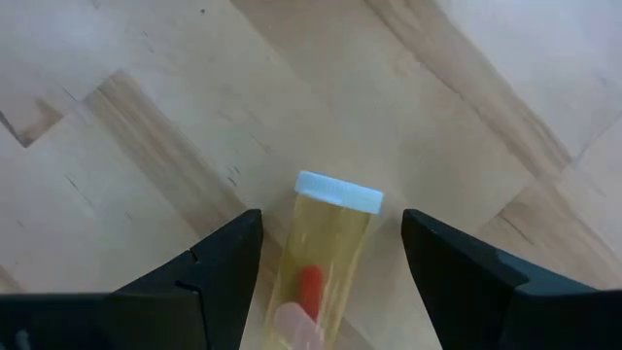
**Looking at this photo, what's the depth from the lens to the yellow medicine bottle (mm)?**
103 mm

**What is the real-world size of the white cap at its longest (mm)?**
29 mm

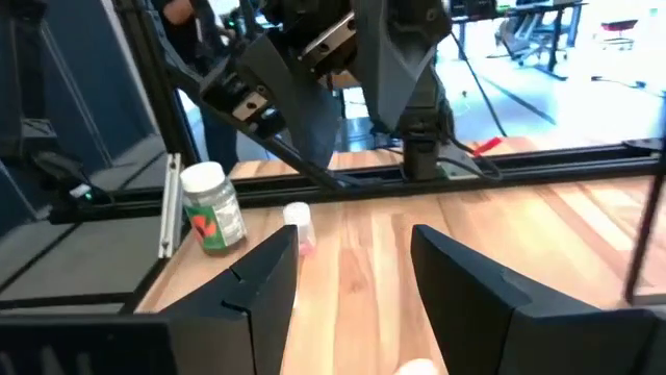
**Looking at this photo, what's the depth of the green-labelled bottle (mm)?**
410 mm

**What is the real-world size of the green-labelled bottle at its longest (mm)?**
112 mm

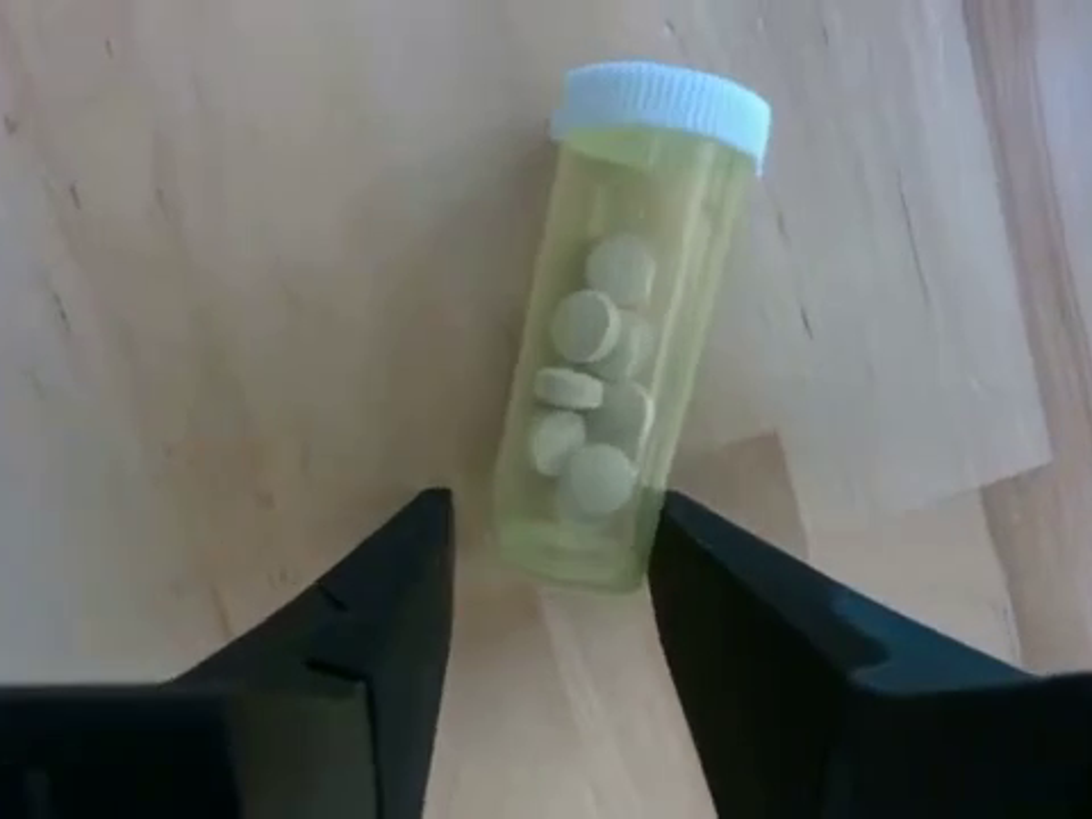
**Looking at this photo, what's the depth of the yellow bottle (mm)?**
92 mm

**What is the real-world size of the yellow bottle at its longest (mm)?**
64 mm

